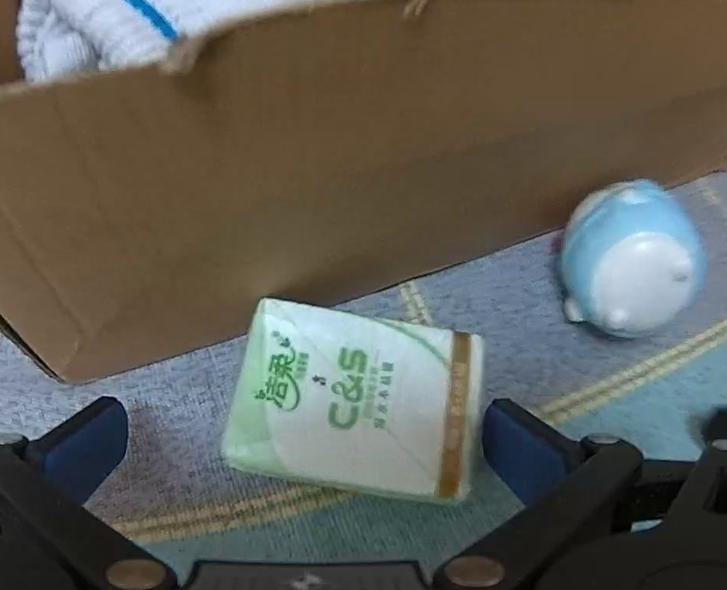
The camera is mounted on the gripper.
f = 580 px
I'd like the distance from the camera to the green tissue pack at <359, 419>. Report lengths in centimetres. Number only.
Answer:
13.7
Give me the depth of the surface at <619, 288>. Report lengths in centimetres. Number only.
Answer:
14.7
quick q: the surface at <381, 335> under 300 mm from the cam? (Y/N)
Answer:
Y
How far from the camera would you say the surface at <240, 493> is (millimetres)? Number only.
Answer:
145
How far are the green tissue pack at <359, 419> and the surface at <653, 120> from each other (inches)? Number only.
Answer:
4.8
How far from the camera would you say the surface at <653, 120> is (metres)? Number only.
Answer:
0.152
